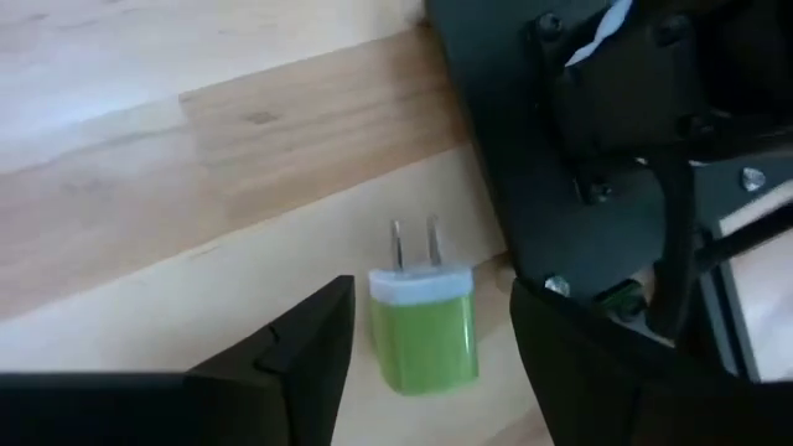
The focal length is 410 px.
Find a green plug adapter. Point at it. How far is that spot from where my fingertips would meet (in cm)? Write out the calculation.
Where the fingertips would meet: pixel (436, 294), depth ≈ 10.9 cm
Green plug adapter: pixel (423, 295), depth ≈ 12.4 cm
Ahead = object depth - fingertip depth = 12.4 - 10.9 = 1.5 cm
Right of the fingertips ≈ -0.3 cm
Down from the fingertips ≈ 0.3 cm
Total distance = √(ahead² + right² + down²) = √(1.5² + (-0.3)² + 0.3²) = 1.6 cm
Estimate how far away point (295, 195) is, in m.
0.136
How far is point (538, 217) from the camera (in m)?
0.142
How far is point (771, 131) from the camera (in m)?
0.080
